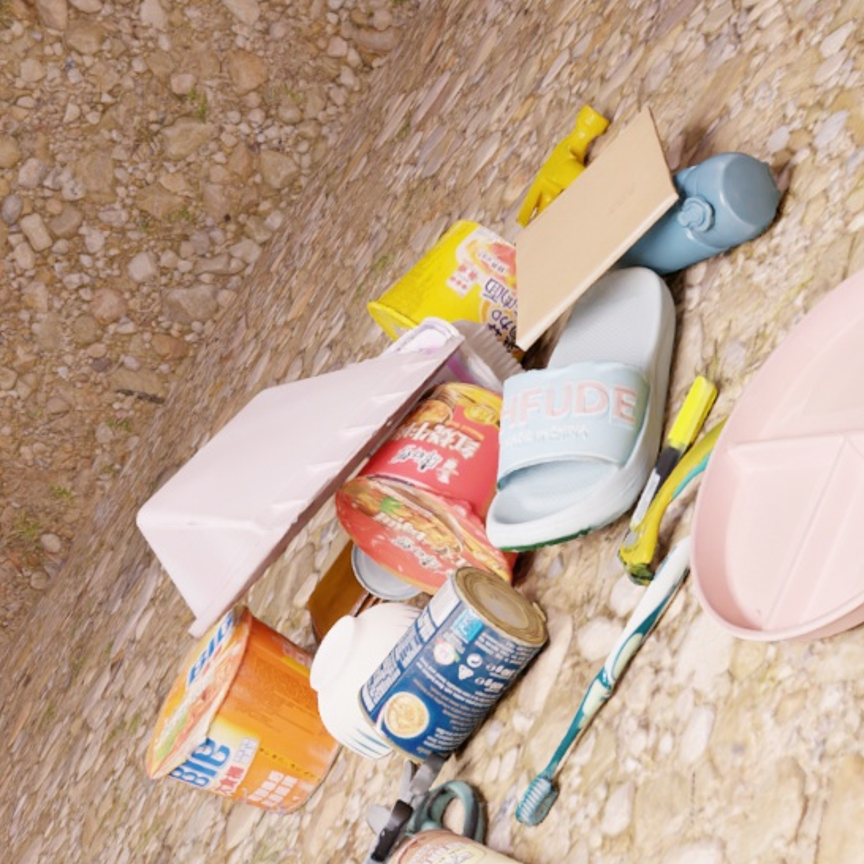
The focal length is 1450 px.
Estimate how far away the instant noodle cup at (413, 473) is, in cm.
103.2
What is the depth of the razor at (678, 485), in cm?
84.5
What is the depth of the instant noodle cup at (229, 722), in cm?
115.6
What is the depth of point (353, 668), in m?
1.037
